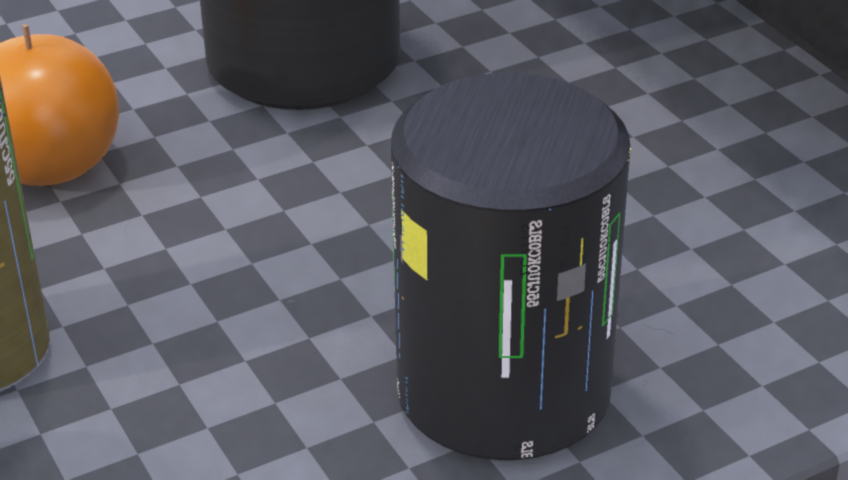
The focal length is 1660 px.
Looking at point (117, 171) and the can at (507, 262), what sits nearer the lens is the can at (507, 262).
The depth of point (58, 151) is 64.9cm.
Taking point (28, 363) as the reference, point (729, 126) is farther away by 13.2cm.
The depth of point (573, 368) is 52.8cm.
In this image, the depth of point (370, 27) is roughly 70.8cm.
